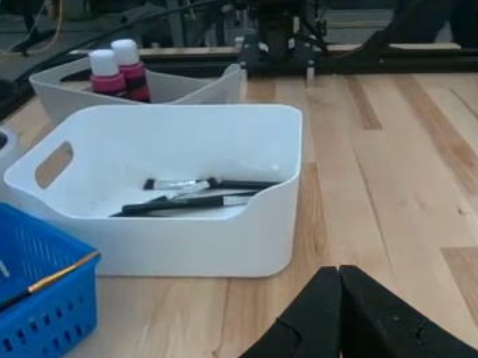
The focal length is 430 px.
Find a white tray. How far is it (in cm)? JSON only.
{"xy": [235, 141], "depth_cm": 39.1}
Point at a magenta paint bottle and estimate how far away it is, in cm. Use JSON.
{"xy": [124, 47], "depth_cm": 47.3}
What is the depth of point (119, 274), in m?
0.314
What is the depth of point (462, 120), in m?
0.551
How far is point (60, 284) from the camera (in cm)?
23.4
